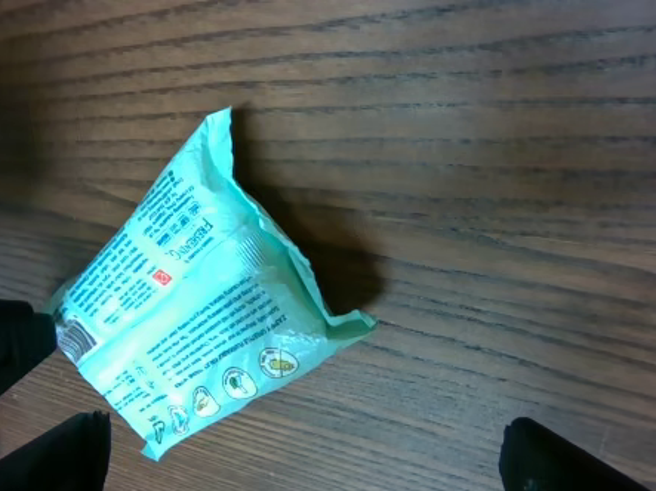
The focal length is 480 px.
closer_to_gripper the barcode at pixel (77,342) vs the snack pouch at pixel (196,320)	snack pouch
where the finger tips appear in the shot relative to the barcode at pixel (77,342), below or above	below
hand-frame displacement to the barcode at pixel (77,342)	left 8.7 cm; down 3.0 cm; forward 7.9 cm
